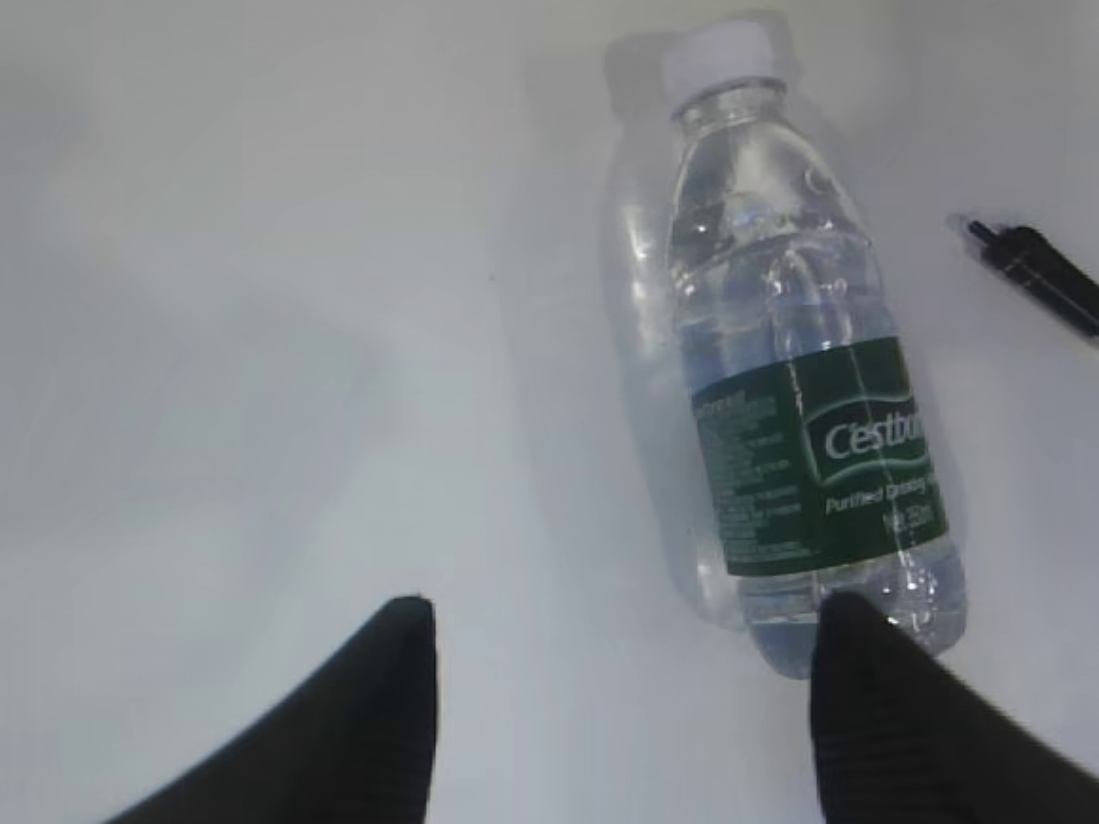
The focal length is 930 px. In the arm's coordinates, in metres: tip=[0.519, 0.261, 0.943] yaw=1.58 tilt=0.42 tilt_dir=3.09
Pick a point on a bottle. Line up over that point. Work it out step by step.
Bottle: at (827, 502)
Where the gripper would land: (603, 543)
Error right in the image: about 0.054 m
Error up in the image: about 0.016 m
Image right, in the arm's axes = (cos(yaw), sin(yaw)) = (cos(1.58), sin(1.58)) = (-0.009, 1.000)
Image up, in the arm's axes = (-sin(yaw), cos(yaw)) = (-1.000, -0.009)
Move = error right * image right + error up * image up = 0.054 * (-0.009, 1.000) + 0.016 * (-1.000, -0.009) = (-0.016, 0.054) m
New position = tip + move = (0.519, 0.261) + (-0.016, 0.054) = (0.503, 0.315) m
Distance to move = sqrt((-0.016)^2 + 0.054^2) = 0.056 m
Lined up before moving (within 0.02 m)? 0.056 >= 0.02, so no
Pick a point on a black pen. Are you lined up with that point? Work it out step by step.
Black pen: at (1016, 252)
Where the gripper would land: (603, 543)
Error right in the image: about 0.126 m
Error up in the image: about 0.091 m
Image right, in the arm's axes = (cos(yaw), sin(yaw)) = (cos(1.58), sin(1.58)) = (-0.009, 1.000)
Image up, in the arm's axes = (-sin(yaw), cos(yaw)) = (-1.000, -0.009)
Move = error right * image right + error up * image up = 0.126 * (-0.009, 1.000) + 0.091 * (-1.000, -0.009) = (-0.092, 0.125) m
New position = tip + move = (0.519, 0.261) + (-0.092, 0.125) = (0.427, 0.386) m
Distance to move = sqrt((-0.092)^2 + 0.125^2) = 0.155 m
Lined up (within 0.02 m)? 0.155 >= 0.02, so no
